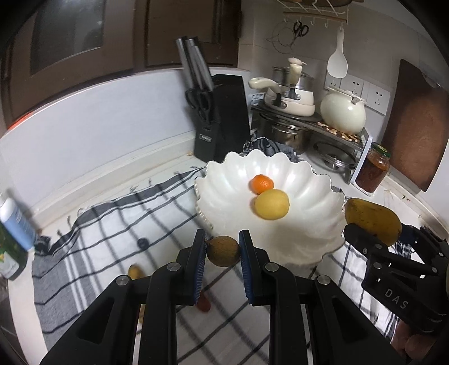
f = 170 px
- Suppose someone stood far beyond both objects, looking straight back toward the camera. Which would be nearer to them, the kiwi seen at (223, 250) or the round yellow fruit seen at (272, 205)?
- The round yellow fruit
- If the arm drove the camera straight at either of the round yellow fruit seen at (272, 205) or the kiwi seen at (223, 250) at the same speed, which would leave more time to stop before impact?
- The round yellow fruit
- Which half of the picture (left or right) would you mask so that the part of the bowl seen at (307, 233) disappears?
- Right
